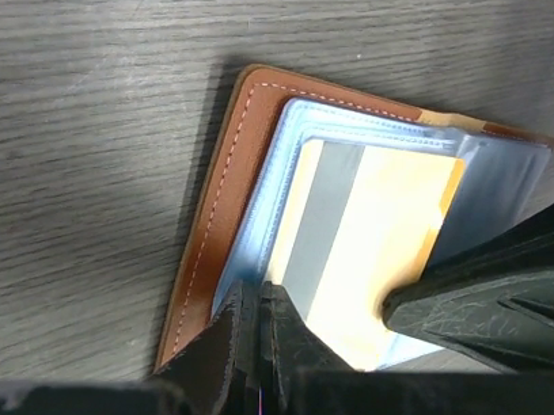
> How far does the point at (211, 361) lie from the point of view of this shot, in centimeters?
8.6 cm
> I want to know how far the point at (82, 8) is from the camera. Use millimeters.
100 mm
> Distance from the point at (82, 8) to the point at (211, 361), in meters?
0.069 m
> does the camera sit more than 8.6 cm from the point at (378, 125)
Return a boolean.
True
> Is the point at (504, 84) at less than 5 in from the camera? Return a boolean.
False
